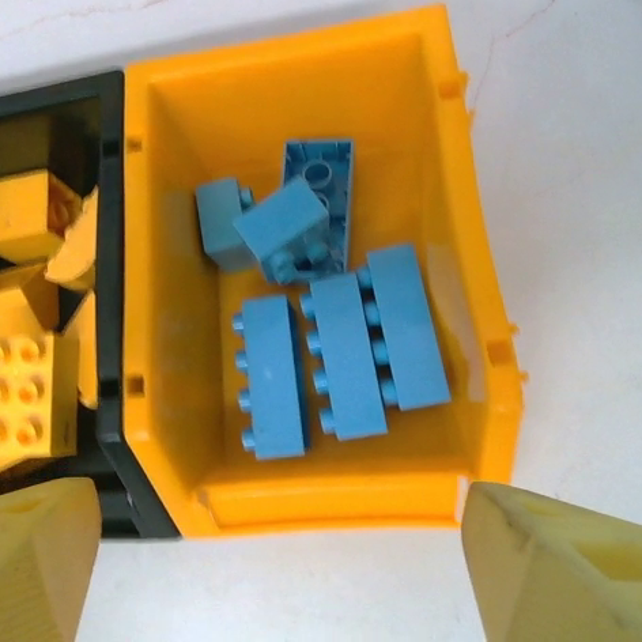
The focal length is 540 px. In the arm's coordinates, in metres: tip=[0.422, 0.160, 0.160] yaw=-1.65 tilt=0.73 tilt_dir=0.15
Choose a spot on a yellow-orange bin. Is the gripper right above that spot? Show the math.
Yellow-orange bin: at (305, 486)
Going straight down, the gripper lands at: (336, 477)
Error right in the picture ≈ -0.011 m
Error up in the picture ≈ -0.004 m
Picture right, in the arm's axes = (cos(yaw), sin(yaw)) = (cos(-1.65), sin(-1.65)) = (-0.079, -0.997)
Picture up, in the arm's axes = (-sin(yaw), cos(yaw)) = (0.997, -0.079)
Move = error right × picture right + error up × picture up = -0.011 × (-0.079, -0.997) + (-0.004) × (0.997, -0.079) = (-0.003, 0.011) m
New position = tip + move = (0.422, 0.160) + (-0.003, 0.011) = (0.419, 0.171) m
Distance to move = √((-0.003)² + 0.011²) = 0.011 m
Lined up (within 0.02 m)? 0.011 < 0.02, so yes
